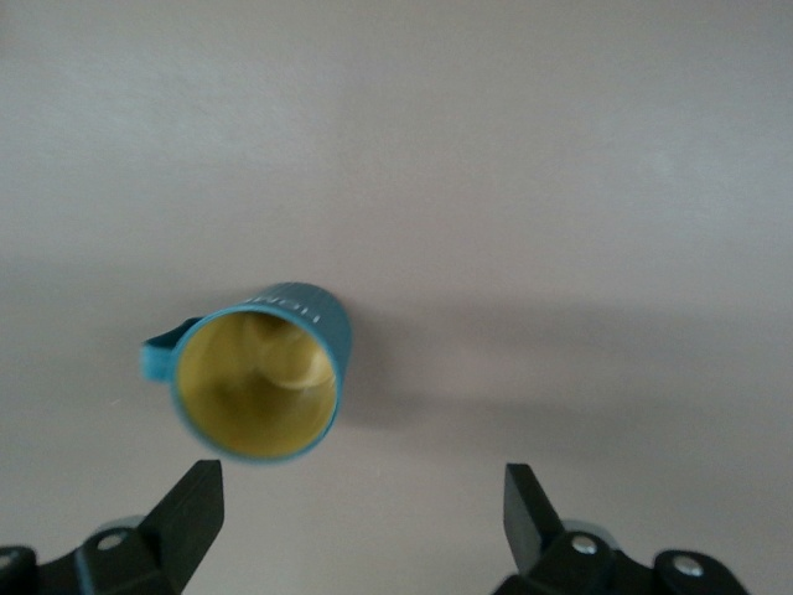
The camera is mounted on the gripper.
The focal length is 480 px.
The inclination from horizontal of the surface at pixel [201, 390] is 82°.
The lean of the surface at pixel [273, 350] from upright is 87°.
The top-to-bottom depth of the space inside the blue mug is 8.2 cm.
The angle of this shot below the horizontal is 79°.
